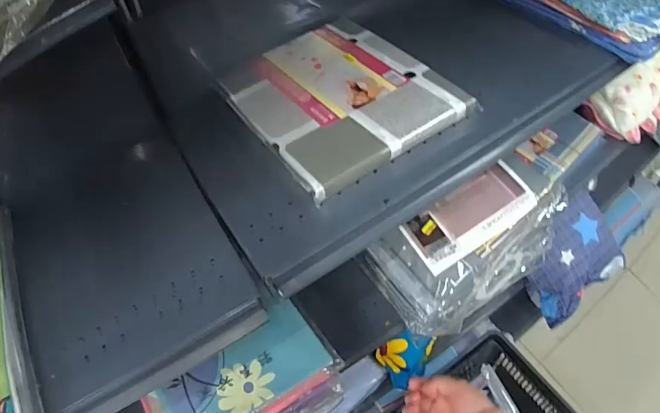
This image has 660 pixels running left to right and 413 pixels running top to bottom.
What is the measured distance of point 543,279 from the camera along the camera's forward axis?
1.005 m

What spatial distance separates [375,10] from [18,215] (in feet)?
2.528

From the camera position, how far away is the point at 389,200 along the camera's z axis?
0.488 m

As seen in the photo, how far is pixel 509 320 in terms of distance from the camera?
1.373 m

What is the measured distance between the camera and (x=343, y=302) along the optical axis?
2.424 ft

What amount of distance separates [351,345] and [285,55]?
465 mm

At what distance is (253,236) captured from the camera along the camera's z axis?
0.482 m

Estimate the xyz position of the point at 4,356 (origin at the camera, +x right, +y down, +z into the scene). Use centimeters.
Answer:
(-34.2, 15.3, 36.4)

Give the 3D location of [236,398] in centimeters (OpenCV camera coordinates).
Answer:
(-13.2, 27.2, 59.1)

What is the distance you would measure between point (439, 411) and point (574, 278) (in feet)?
2.309

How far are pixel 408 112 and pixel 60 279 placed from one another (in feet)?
1.590

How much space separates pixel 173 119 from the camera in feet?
2.014

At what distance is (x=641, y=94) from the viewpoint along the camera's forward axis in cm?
85.3

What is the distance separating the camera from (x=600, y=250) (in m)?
1.002

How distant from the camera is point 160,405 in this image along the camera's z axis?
1.959ft

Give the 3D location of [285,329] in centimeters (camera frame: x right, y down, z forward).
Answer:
(-6.5, 18.2, 65.1)
